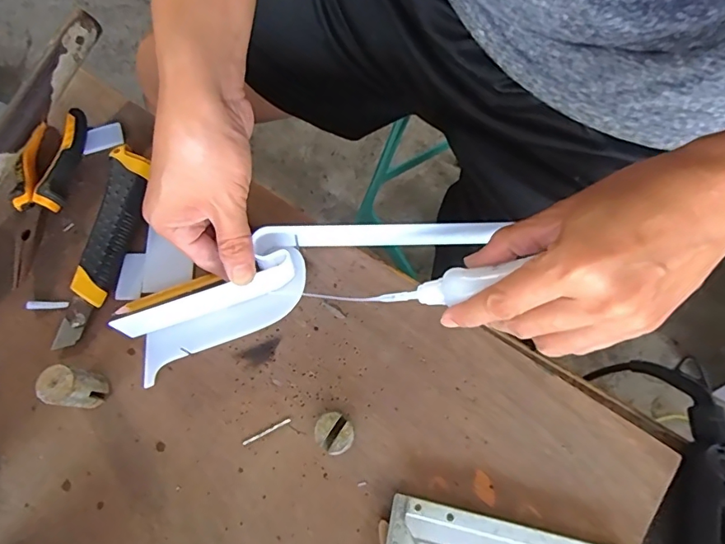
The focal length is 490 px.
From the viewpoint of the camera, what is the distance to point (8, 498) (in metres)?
0.315

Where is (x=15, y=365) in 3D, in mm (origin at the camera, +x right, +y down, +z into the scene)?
(-263, 71, 346)

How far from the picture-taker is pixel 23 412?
33.4 centimetres

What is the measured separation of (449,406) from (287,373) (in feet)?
0.390

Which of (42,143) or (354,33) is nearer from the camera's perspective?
(42,143)

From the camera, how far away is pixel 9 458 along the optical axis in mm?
323

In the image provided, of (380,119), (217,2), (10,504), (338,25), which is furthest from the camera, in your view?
(380,119)

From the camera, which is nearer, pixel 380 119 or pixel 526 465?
pixel 526 465

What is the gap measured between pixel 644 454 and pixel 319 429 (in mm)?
223

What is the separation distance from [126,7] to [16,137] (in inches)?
54.45

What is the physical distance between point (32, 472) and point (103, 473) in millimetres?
50

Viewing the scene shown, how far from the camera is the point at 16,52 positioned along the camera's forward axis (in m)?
1.361

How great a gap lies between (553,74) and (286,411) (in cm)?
32.9

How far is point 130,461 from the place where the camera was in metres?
0.328

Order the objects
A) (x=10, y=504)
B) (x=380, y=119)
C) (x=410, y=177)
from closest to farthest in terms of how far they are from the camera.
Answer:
(x=10, y=504), (x=380, y=119), (x=410, y=177)

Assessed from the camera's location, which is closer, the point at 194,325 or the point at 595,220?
the point at 595,220

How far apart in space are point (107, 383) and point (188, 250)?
11.7cm

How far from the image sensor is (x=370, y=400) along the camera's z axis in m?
0.350

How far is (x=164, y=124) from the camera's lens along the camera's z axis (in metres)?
0.278

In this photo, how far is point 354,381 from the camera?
1.163 feet

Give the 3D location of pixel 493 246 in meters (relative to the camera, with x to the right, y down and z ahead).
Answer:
(0.081, -0.016, 0.312)

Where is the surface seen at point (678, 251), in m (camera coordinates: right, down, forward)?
(0.155, -0.010, 0.254)

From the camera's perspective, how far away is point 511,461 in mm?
340
